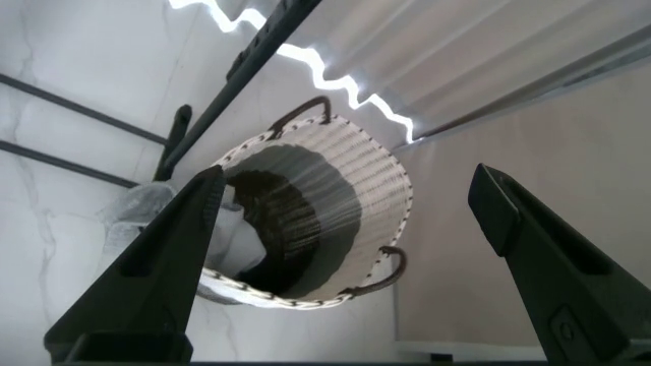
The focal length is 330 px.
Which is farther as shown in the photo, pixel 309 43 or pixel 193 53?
pixel 309 43

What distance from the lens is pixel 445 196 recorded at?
4.089 feet

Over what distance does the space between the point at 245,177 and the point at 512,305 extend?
0.85 metres

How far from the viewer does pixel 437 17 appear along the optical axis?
1.10 m

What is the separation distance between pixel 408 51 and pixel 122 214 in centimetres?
114.0

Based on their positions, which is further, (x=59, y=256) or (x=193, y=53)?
(x=193, y=53)

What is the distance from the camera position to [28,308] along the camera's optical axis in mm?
641

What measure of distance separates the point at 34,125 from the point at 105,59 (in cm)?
24.4

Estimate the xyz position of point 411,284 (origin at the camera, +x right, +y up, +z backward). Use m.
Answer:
(0.326, -0.373, -1.215)

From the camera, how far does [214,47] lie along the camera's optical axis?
3.523 feet

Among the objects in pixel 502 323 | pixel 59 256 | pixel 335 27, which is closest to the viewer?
pixel 59 256

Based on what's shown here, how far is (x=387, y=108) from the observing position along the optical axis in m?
1.57

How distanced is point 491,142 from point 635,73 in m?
0.41

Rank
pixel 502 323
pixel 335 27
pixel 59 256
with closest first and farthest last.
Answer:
pixel 59 256 → pixel 502 323 → pixel 335 27

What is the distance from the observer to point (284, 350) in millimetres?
928

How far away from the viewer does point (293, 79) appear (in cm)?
126.0

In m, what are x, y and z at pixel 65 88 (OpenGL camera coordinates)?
(-0.611, 0.223, -0.779)

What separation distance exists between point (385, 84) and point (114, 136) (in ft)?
3.31

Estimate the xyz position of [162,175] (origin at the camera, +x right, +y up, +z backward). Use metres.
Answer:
(-0.407, 0.019, -0.835)

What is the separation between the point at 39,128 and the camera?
72.8 centimetres

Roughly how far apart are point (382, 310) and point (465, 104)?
926mm

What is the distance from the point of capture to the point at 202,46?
3.435 feet

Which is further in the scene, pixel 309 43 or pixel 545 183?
pixel 309 43
